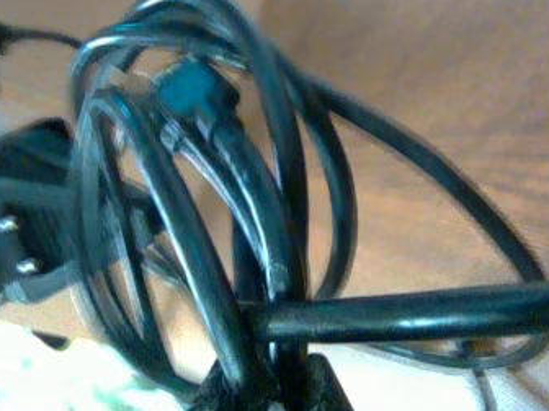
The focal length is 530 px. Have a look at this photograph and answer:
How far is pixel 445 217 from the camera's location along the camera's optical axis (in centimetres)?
35.5

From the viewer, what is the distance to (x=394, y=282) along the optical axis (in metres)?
0.384

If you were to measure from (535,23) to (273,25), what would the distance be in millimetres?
625

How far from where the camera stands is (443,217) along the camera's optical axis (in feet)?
1.166

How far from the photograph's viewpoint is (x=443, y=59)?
0.411 meters

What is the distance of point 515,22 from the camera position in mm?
348

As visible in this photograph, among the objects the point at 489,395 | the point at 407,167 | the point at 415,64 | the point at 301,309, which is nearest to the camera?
the point at 301,309

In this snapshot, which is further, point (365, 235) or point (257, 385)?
point (365, 235)

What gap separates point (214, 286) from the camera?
0.086 m

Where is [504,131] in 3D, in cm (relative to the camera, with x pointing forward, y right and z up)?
(32.8, 14.3, 4.6)

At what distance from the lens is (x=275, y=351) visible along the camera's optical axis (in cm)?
8.7

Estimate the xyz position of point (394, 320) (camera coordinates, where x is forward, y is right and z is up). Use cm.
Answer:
(7.5, 1.7, -1.6)

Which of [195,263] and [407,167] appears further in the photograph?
[407,167]

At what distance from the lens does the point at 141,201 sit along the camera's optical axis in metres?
0.205

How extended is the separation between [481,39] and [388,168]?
12.1 cm

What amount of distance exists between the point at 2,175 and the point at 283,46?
2.160 ft

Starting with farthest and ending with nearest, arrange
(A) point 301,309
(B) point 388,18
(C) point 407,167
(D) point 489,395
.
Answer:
(B) point 388,18 → (C) point 407,167 → (D) point 489,395 → (A) point 301,309

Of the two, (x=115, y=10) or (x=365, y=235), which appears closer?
(x=365, y=235)

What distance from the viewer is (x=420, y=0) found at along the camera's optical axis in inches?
18.46

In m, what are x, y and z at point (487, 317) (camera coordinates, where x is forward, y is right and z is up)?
(0.071, 0.029, -0.015)

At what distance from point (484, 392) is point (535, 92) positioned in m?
0.176

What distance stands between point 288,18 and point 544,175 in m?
0.620

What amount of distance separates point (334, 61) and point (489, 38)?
26.2cm
